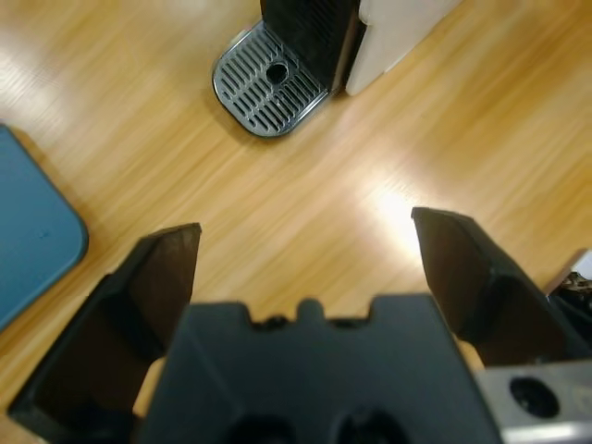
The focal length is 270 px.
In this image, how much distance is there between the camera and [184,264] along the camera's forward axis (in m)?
0.106

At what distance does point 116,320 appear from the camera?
73 millimetres

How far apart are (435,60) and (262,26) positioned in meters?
0.167

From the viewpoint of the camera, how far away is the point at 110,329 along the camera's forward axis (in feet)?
0.235

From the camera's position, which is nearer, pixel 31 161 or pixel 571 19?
pixel 31 161

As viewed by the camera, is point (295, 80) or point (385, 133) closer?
point (295, 80)

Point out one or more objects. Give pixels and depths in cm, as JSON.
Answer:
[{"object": "drip tray", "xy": [270, 82], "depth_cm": 23.5}]

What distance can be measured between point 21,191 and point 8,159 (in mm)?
33

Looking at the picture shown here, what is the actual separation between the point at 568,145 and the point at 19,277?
554mm

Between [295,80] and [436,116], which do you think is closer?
[295,80]

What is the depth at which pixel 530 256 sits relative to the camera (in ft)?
0.908

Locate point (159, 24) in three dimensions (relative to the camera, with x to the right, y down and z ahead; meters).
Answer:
(-0.132, -0.200, 0.250)

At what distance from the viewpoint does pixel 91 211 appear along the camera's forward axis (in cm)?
25.4

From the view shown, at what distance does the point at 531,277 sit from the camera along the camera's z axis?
0.278 metres

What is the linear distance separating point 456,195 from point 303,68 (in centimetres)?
18.6

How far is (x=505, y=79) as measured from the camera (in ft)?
0.884

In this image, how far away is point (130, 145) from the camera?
25.4 cm

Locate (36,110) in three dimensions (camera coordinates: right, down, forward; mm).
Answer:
(-247, -120, 247)
